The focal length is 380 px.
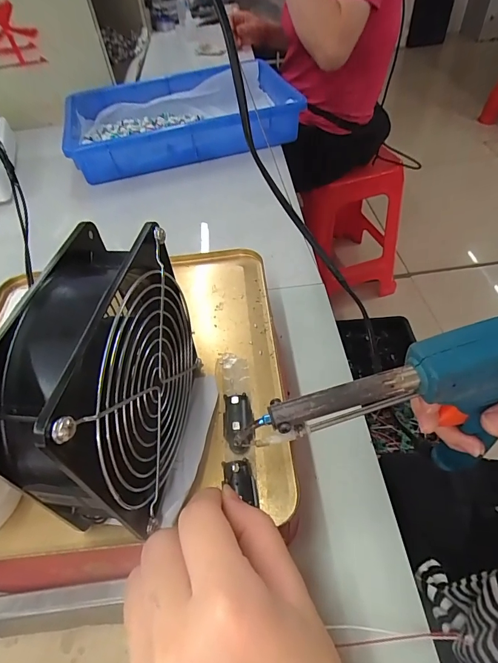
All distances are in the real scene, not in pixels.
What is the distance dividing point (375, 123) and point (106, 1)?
75.7 centimetres

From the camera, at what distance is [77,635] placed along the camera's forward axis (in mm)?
226

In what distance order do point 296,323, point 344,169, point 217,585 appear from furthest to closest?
point 344,169 → point 296,323 → point 217,585

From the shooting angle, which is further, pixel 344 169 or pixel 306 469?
pixel 344 169

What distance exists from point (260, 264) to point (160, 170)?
1.133 feet

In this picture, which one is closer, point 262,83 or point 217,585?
point 217,585

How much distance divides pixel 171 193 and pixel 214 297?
296mm

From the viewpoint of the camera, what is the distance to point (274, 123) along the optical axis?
0.586 metres

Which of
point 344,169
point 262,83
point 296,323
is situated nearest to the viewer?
point 296,323

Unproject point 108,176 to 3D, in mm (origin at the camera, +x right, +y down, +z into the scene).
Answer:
(-210, -233, 573)

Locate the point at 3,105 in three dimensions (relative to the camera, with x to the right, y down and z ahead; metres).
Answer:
(-0.444, -0.409, 0.692)

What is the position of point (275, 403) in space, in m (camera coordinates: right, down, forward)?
(0.014, 0.039, 0.205)

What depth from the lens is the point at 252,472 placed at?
22.3 cm

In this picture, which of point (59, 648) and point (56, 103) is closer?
point (59, 648)

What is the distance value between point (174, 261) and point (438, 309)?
140.2 centimetres

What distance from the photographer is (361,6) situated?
74.4cm

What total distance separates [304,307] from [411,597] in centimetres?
24.8

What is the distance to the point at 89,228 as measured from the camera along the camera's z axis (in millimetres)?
195

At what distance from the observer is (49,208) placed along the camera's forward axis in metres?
0.567

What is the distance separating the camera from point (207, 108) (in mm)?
714

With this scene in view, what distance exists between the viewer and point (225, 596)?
0.125 metres

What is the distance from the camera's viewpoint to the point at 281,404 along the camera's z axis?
0.202 meters

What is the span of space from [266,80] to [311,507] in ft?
2.267
